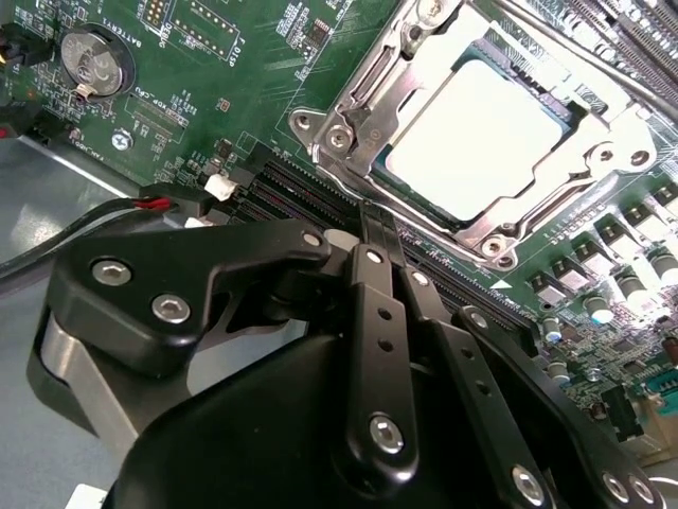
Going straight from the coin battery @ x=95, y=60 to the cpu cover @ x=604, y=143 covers 0.160 m.
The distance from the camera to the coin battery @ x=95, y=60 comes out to 0.132 m.
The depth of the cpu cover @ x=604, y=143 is 0.125 m.
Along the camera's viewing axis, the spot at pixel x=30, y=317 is 0.118 m out.
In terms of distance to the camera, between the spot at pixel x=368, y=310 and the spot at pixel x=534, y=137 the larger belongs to the spot at pixel x=534, y=137.
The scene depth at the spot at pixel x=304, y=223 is 0.118 m.
